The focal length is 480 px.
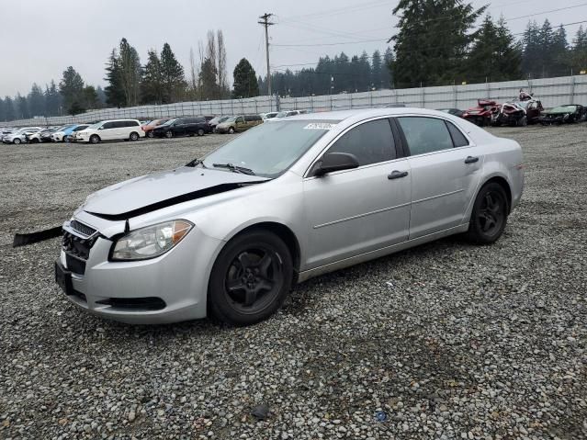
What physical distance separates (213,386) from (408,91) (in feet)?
143

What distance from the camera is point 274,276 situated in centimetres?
360

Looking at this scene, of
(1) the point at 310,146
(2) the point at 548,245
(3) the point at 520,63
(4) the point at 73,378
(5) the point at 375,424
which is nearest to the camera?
(5) the point at 375,424

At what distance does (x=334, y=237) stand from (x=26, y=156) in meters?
22.4

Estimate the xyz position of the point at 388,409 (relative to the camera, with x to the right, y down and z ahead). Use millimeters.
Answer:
(501, 1003, 2564)

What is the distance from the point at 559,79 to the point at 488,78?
85.5 ft

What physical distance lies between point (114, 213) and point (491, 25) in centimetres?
6825

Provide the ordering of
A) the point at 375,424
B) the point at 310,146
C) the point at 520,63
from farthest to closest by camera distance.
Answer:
1. the point at 520,63
2. the point at 310,146
3. the point at 375,424

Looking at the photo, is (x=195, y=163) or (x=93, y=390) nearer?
(x=93, y=390)

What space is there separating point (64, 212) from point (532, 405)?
7903 mm

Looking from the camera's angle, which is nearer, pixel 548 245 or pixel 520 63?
pixel 548 245

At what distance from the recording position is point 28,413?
8.64ft

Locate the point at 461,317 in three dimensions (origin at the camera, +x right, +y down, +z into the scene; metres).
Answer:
(1.24, 0.72, 3.57)

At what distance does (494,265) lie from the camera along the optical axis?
4.65 meters

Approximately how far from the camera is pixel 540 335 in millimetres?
3274

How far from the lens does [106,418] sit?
257 cm

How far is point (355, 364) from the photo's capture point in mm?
3001

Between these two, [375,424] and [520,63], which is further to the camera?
[520,63]

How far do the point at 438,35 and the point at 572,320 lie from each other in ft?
195

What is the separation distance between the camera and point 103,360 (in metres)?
3.14

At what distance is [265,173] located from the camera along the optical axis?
12.6 ft

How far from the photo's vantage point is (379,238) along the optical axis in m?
4.20

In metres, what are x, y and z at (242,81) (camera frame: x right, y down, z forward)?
(-8.41, -22.68, 79.14)
